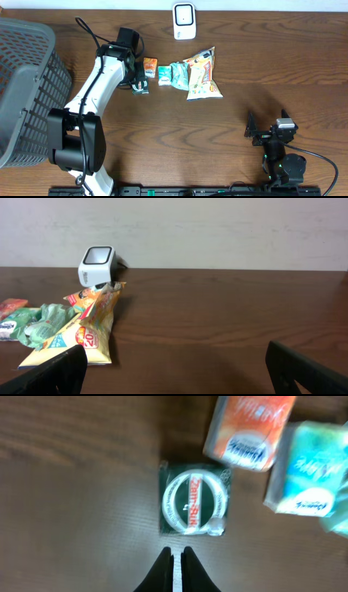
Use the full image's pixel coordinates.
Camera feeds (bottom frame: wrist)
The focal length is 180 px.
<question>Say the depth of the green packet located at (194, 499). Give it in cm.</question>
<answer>around 15.2 centimetres</answer>
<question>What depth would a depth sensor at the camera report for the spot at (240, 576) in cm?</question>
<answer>around 19.9 centimetres</answer>
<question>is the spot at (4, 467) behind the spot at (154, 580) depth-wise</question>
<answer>yes</answer>
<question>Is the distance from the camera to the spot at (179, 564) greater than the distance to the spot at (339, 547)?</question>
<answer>no</answer>
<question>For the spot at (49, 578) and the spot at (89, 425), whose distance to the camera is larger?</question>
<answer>the spot at (49, 578)</answer>
